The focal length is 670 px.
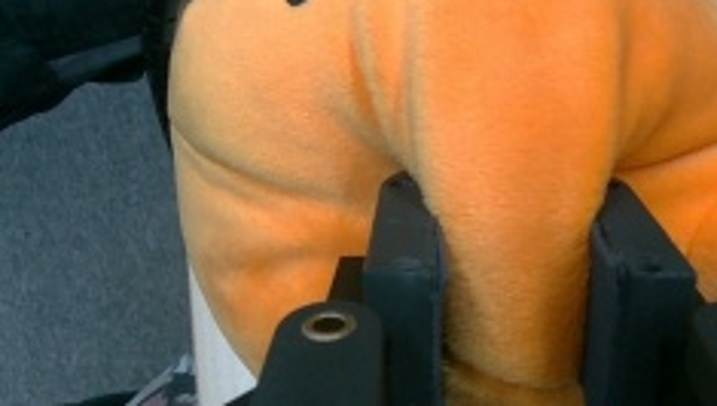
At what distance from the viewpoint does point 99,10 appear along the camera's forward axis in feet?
0.824

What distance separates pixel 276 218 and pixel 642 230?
51mm

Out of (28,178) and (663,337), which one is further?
(28,178)

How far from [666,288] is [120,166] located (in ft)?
3.498

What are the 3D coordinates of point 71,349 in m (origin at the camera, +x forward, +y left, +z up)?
(0.927, 0.370, -0.191)

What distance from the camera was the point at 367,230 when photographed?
0.318ft

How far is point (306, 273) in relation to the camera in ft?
0.326

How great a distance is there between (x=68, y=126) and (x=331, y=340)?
45.33 inches

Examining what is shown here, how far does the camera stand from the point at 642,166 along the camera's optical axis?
9.3cm

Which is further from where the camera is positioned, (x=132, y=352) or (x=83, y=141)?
(x=83, y=141)

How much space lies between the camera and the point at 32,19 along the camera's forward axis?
0.246 m

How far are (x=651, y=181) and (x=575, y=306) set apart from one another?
0.025 meters

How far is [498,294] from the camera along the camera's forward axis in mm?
82

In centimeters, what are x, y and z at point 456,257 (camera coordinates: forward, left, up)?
(8.3, -1.2, -0.7)

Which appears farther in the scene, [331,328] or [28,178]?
[28,178]

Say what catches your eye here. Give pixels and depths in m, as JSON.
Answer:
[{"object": "orange plush pumpkin", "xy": [514, 87], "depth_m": 0.079}]

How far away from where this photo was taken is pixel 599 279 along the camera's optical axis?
76mm

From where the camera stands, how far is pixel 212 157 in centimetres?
10.0
